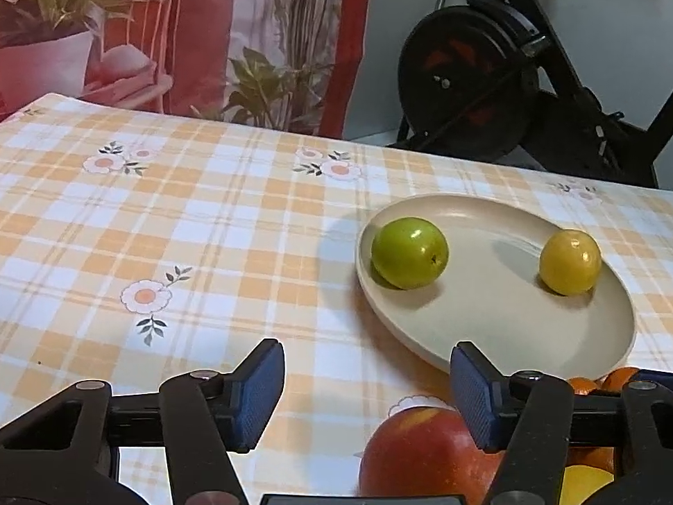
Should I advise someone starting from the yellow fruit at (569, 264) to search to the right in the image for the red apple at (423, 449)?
no

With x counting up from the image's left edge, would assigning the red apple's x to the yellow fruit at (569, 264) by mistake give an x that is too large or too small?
too small

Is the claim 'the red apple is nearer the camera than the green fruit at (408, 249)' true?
yes

